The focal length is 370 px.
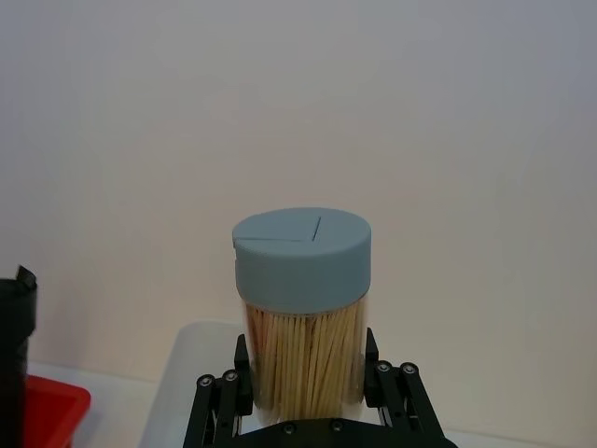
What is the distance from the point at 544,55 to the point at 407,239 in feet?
0.640

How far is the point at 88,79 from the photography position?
305 millimetres

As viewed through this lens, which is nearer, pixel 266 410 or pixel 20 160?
pixel 266 410

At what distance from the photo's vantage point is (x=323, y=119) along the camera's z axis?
0.321 m

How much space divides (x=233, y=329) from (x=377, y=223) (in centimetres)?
17.0

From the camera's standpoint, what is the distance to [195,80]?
1.010 feet

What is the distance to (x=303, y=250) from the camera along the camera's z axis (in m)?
0.101

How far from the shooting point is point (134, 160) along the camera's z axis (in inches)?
12.85

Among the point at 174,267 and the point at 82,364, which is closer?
the point at 174,267

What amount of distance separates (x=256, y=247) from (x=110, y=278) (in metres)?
0.315

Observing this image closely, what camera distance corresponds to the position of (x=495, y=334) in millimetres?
400

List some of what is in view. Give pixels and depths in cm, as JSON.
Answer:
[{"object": "grey-blue lid", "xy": [303, 308], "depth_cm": 10.3}]

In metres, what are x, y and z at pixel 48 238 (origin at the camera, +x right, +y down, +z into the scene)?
(-0.235, 0.013, 0.346)

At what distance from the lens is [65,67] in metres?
0.301

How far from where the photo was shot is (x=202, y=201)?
13.40 inches

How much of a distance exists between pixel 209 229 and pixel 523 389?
405 mm

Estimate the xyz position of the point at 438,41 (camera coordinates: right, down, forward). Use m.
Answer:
(0.118, -0.153, 0.304)

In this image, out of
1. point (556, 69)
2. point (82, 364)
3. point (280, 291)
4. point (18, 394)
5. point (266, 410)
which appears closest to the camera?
point (280, 291)
